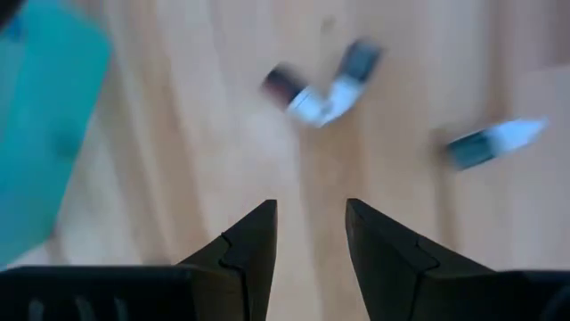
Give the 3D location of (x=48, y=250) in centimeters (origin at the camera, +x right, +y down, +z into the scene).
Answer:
(-25.6, 9.3, 30.6)

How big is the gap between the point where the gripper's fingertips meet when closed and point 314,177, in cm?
10.2

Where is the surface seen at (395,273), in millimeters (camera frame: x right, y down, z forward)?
(25, 25, 66)

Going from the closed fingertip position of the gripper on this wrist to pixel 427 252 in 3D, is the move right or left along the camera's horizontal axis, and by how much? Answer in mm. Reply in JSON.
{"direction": "right", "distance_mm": 22}

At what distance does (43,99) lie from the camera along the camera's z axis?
197mm

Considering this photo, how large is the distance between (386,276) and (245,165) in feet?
0.540

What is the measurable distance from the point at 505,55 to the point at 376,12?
0.078 metres

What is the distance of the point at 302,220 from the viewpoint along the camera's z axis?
0.727 feet

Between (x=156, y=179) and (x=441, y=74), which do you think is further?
(x=156, y=179)

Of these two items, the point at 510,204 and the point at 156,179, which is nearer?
the point at 510,204

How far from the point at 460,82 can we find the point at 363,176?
0.083 meters

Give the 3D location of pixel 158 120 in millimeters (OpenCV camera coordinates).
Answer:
(-104, -35, 233)

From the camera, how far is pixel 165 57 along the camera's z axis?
0.218 meters

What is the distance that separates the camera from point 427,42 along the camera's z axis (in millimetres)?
173

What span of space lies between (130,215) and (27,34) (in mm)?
158

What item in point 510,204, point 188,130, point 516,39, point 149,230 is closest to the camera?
point 516,39

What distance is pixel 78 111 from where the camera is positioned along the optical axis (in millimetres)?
234

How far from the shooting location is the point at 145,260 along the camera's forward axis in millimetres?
274

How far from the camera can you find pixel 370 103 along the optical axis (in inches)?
7.45

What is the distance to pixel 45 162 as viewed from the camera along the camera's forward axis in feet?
0.766

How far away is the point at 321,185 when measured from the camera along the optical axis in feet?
0.693

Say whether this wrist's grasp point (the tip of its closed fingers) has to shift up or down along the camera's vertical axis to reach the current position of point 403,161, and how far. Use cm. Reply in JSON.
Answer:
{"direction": "up", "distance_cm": 2.0}

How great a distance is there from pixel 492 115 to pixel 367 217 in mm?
140

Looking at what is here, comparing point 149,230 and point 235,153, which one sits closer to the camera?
point 235,153

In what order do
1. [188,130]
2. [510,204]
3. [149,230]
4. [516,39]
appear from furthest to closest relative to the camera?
[149,230]
[188,130]
[510,204]
[516,39]

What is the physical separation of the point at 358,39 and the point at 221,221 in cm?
17.2

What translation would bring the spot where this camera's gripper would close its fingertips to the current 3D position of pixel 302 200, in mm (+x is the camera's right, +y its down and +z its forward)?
(2, 9, 108)
